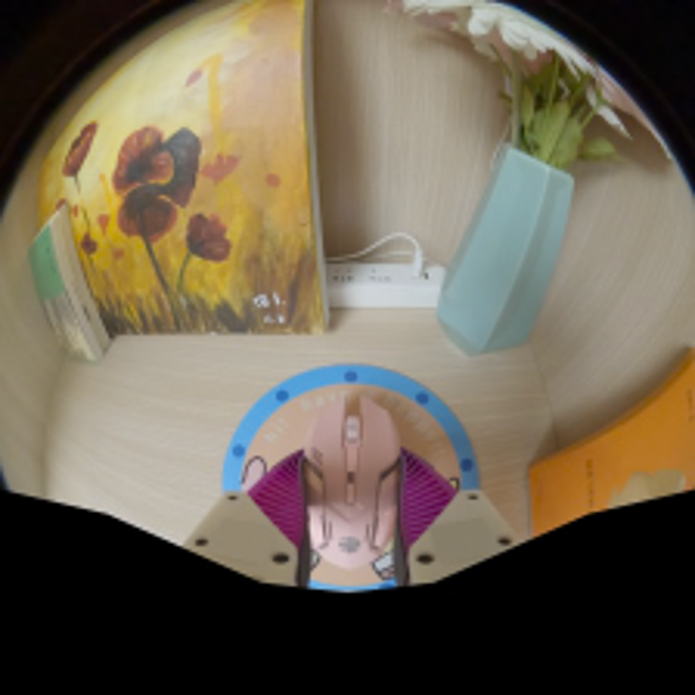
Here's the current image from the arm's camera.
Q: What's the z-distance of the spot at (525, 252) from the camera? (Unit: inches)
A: The spot at (525, 252) sits about 6 inches away.
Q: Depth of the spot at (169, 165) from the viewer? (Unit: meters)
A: 0.14 meters, roughly.
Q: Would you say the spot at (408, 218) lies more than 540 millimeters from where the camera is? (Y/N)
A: N
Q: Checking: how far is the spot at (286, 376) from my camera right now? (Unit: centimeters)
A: I'd estimate 25 centimeters.
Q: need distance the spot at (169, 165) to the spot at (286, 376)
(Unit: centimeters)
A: That's roughly 23 centimeters.
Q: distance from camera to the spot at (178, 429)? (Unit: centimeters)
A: Its depth is about 22 centimeters.
